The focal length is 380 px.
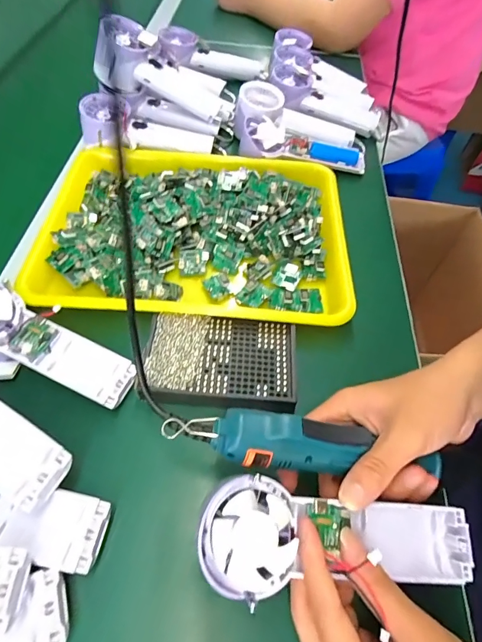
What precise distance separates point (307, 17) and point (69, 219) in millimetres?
649

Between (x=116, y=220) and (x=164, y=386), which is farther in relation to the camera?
(x=116, y=220)

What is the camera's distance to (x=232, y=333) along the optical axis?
1.220ft

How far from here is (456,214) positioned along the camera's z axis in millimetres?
952

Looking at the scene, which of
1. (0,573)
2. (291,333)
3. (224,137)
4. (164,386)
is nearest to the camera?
(0,573)

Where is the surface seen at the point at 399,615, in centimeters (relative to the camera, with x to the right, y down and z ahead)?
(8.7, 16.2, 22.5)

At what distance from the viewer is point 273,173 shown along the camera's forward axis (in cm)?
49.0

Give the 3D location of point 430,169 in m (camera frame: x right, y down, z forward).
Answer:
(0.530, -0.425, 1.054)

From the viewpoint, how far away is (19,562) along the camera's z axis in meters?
0.240

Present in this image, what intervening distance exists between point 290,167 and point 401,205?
58.8cm

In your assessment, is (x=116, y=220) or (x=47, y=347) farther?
(x=116, y=220)

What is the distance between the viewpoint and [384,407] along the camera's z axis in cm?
27.5

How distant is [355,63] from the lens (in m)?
0.715

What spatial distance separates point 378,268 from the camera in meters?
0.508

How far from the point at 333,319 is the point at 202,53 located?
1.692 feet

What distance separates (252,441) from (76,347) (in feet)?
0.604

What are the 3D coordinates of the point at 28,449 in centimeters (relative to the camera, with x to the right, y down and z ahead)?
(-15.6, 9.4, 28.6)

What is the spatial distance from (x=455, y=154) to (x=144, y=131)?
149.5 cm

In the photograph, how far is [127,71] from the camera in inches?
18.80

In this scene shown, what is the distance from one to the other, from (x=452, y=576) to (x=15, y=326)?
1.244ft

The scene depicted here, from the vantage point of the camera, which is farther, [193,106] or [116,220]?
[193,106]

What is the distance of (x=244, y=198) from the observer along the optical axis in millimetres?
445

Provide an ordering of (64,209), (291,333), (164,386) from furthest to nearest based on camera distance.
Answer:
1. (64,209)
2. (291,333)
3. (164,386)
